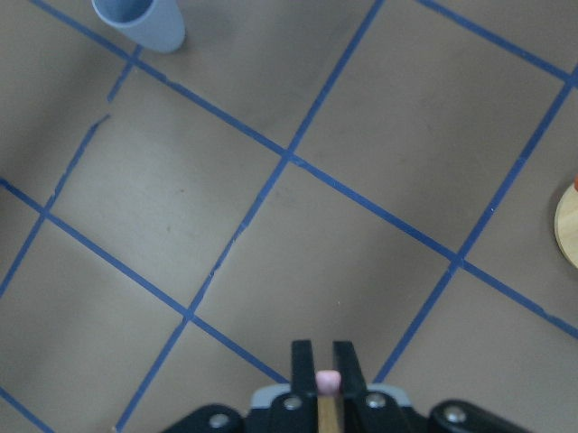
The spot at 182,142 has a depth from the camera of 21.3in.
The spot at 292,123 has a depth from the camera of 20.5in.
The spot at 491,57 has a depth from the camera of 19.1in.
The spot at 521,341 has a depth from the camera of 18.8in.
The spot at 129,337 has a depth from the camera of 21.7in.
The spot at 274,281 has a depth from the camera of 20.5in.
